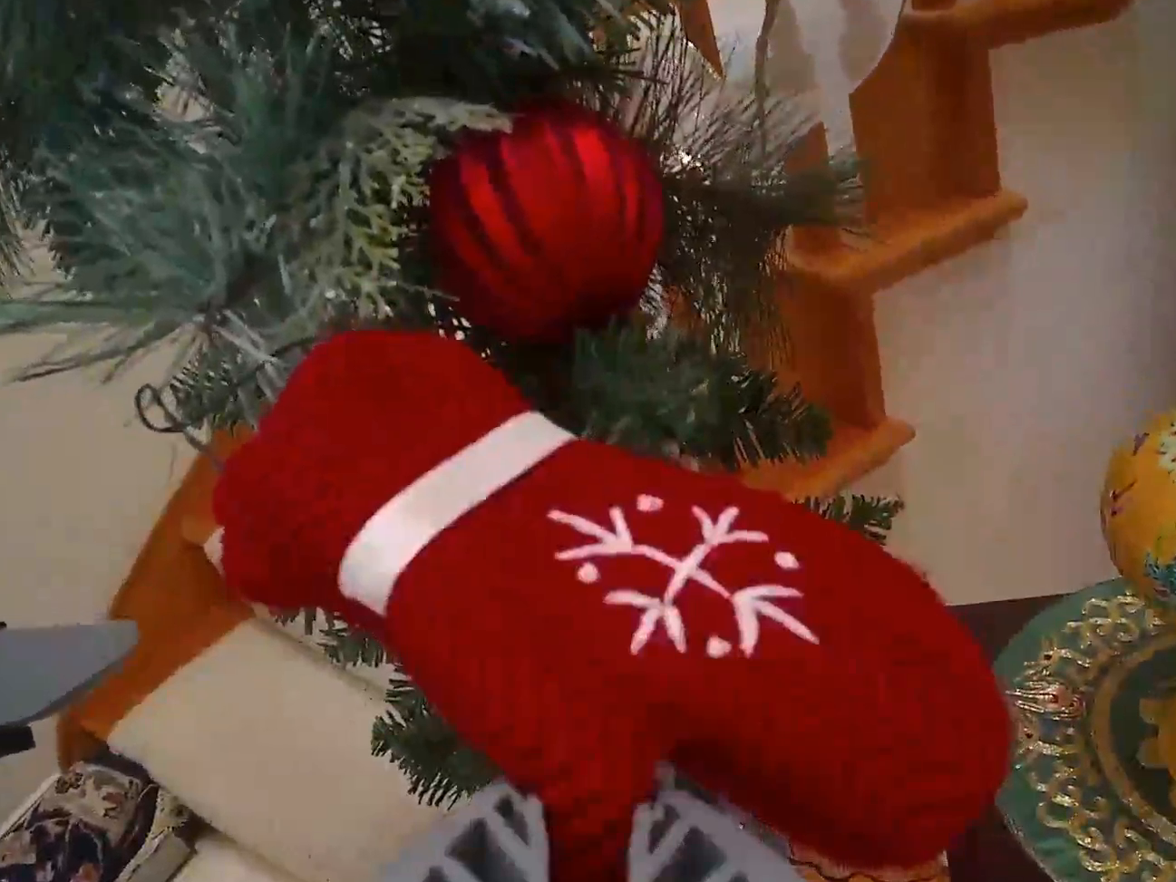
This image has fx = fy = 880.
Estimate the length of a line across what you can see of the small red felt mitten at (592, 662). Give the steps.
Real size ≈ 12.2 cm
Edges: (218, 484), (960, 838)
Apparent size = sqrt((960 - 218)^2 + (838 - 484)^2) = 822 px
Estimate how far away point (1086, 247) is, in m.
0.901
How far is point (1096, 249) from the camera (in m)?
0.903
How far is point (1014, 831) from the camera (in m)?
0.378
